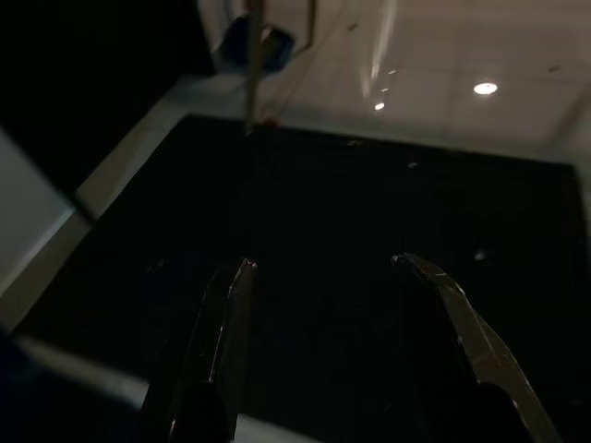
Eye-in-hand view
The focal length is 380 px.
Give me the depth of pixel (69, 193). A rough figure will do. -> The depth at pixel (69, 193) is 102 centimeters.
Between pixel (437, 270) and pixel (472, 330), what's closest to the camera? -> Looking at pixel (437, 270) and pixel (472, 330), what sits nearer the lens is pixel (472, 330).
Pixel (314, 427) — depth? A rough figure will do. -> The camera's distance to pixel (314, 427) comes out to 73 centimeters.
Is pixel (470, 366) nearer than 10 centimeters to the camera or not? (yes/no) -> yes
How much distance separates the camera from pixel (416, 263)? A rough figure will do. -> The distance from the camera to pixel (416, 263) is 10 centimeters.
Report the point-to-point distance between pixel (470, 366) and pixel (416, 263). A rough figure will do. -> A string stretched from pixel (470, 366) to pixel (416, 263) would measure 4 centimeters.
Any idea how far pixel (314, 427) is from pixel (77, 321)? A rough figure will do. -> The distance from pixel (314, 427) to pixel (77, 321) is 62 centimeters.
